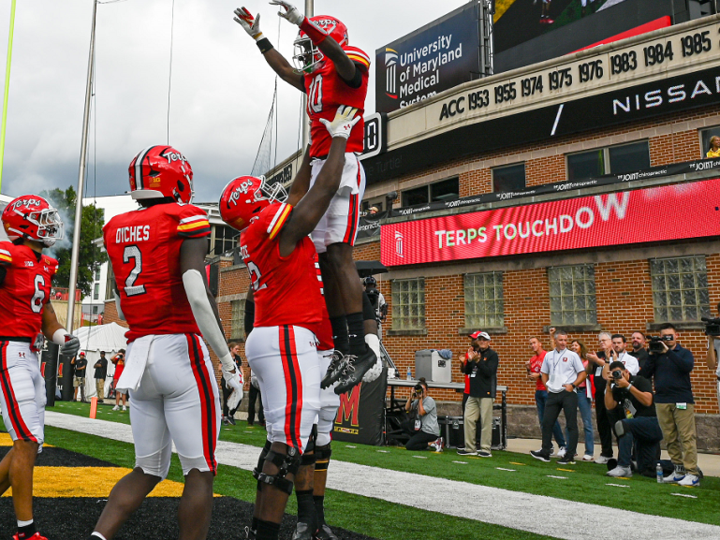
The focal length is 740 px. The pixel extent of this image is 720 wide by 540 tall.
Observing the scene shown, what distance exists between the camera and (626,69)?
20443 millimetres

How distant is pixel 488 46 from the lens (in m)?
28.0

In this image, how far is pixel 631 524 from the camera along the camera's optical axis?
676 centimetres

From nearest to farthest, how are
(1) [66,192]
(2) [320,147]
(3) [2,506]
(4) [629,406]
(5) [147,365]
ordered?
(5) [147,365] < (2) [320,147] < (3) [2,506] < (4) [629,406] < (1) [66,192]

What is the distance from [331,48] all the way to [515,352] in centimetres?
1664

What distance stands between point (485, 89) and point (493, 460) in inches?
563

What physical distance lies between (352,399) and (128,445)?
529 centimetres

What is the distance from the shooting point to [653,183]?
17.6m

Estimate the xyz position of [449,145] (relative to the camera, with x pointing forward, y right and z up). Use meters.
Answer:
(24.45, 3.00, 4.14)

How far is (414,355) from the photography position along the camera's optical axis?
74.7 feet

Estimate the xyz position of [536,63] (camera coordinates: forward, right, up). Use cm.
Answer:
(2405, 581, 679)

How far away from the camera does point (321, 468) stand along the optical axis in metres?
5.47

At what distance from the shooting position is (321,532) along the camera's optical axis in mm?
5378

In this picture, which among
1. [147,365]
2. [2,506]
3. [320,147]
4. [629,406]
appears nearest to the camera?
[147,365]

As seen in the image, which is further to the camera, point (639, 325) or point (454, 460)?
point (639, 325)

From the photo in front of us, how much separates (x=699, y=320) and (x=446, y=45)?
16330 millimetres

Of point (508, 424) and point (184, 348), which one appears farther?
point (508, 424)

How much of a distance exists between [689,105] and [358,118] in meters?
17.1

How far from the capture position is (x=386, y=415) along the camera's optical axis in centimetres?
1564

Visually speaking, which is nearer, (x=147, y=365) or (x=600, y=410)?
(x=147, y=365)

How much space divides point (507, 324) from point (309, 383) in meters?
17.1

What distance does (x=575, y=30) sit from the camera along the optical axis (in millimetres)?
24059

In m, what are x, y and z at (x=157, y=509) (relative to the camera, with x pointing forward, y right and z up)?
(6.36, -1.72, -2.05)
